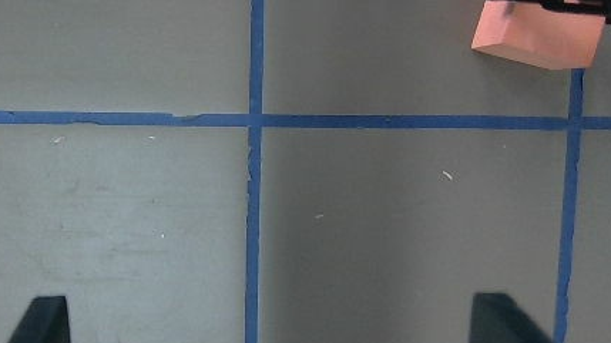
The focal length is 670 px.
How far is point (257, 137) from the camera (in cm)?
51.4
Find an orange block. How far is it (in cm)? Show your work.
Position in the image: (524, 33)
Edge pixels: (478, 24), (596, 46)
Span in the image = sqrt((596 - 478)**2 + (46 - 24)**2) = 120 px
Physical span ~ 7.9 cm
Distance = focal length * physical span / span in the image = 670 * 7.9 / 120 = 44.1 cm
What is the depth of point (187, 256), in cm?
52.5
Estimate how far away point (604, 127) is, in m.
0.504
